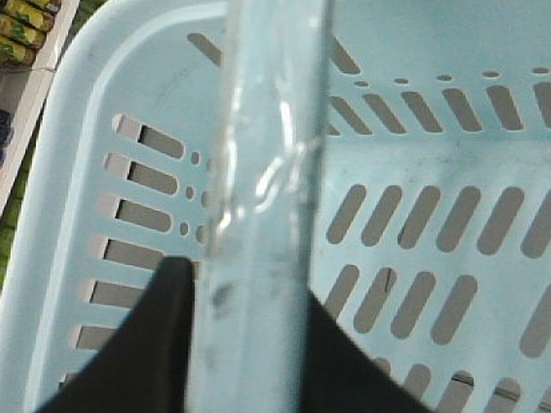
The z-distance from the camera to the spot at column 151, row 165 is 307 millimetres.
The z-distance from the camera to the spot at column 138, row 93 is 265 millimetres.
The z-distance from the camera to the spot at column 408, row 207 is 319 millimetres.
